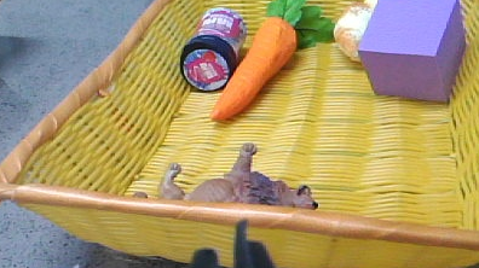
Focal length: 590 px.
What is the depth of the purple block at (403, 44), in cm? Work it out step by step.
Physical span ≈ 8.4 cm
Opposite edges: (361, 42), (465, 48)
Span in pixels = √((465 - 361)² + (48 - 42)²) = 104 px
Distance from the camera = focal length · physical span / span in pixels = 590 · 8.4 / 104 = 47.7 cm
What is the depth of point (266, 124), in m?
0.472
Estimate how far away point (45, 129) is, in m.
0.366
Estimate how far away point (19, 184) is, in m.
0.323
